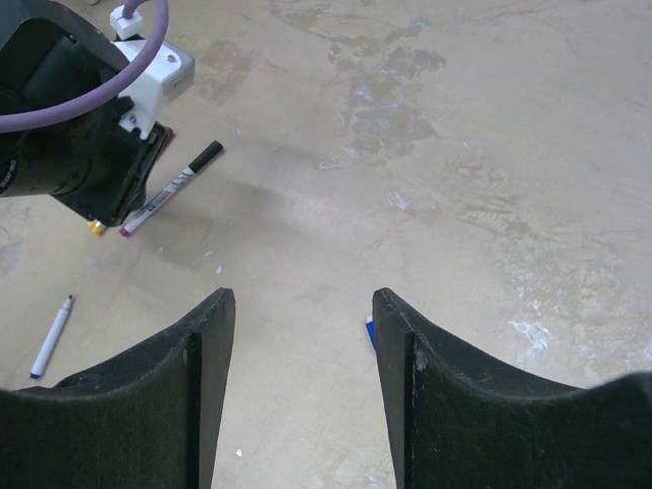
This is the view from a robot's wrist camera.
Operator: Along the viewing direction, how far away is the spot at pixel (584, 104)?
A: 0.411 m
B: 0.862 m
Robot: A
Operator: Which one is deeper in the image, the spot at pixel (538, 282) or the spot at pixel (173, 397)?
A: the spot at pixel (538, 282)
B: the spot at pixel (173, 397)
Robot: A
Operator: When you look at this photo, can you tell me which of the two, the spot at pixel (137, 375) or the spot at pixel (418, 144), is positioned farther away from the camera that took it?
A: the spot at pixel (418, 144)
B: the spot at pixel (137, 375)
Robot: A
